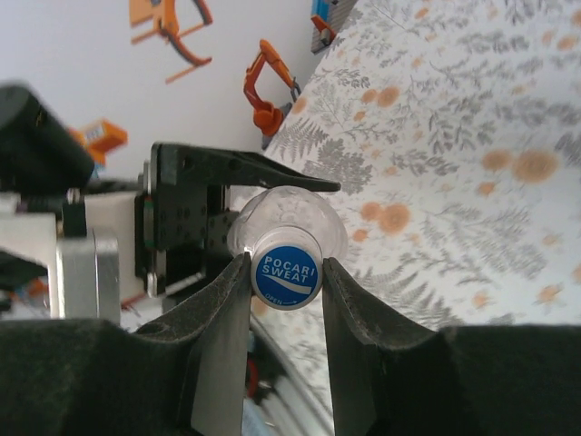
Which has more distance from the camera: the spot at 258,413 or the spot at 476,105?
Answer: The spot at 476,105
In this picture, how far from the camera is the spot at 433,91?
Answer: 529 mm
The blue cap and the spot at 469,57: which is further from the camera? (Use "null" if it's out of view.)
Answer: The spot at 469,57
